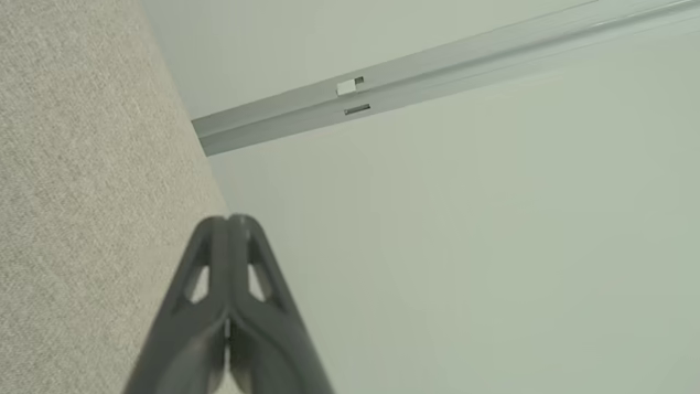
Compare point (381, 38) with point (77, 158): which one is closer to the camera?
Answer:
Point (77, 158).
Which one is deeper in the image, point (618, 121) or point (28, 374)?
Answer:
Point (618, 121).
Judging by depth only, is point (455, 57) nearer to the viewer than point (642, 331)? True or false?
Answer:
True.
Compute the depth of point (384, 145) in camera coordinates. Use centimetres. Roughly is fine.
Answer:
75 cm.
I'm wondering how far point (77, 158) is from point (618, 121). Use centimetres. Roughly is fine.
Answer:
67 cm.
